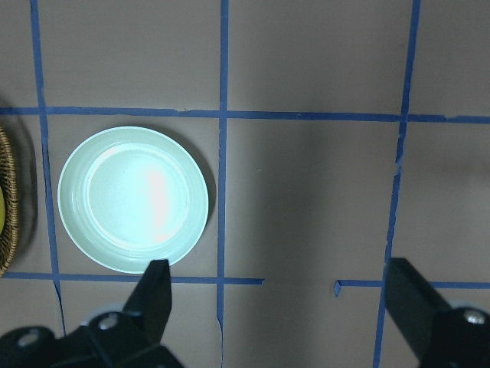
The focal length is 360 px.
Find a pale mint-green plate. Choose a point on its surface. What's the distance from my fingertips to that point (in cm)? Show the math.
Where the fingertips would meet: at (277, 269), depth: about 15.9 cm
Pale mint-green plate: at (133, 199), depth: about 49.2 cm
Forward = object depth - fingertip depth = 49.2 - 15.9 = 33.3 cm
Right of the fingertips: about -17.3 cm
Down from the fingertips: about -1.5 cm
Total distance = sqrt(forward^2 + right^2 + down^2) = sqrt(33.3^2 + (-17.3)^2 + (-1.5)^2) = 37.6 cm
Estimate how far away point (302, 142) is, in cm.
48.0
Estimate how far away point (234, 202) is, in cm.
49.7
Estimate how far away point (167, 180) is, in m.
0.49
